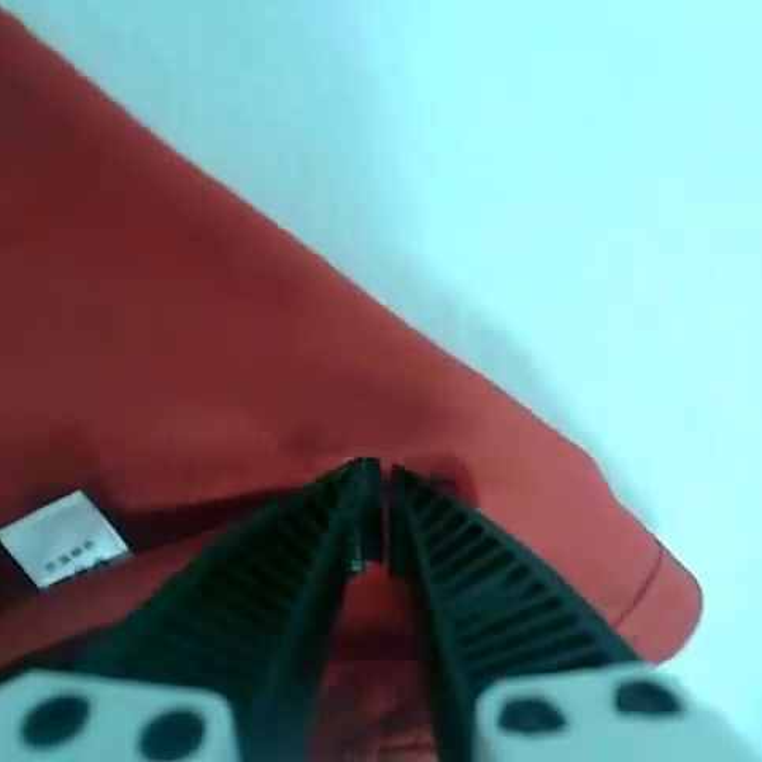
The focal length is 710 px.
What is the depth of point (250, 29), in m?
0.132
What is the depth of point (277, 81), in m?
0.134
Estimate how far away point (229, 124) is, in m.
0.135
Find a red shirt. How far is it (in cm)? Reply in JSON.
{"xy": [135, 318], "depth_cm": 13.1}
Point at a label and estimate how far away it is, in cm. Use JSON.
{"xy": [61, 538], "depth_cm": 13.4}
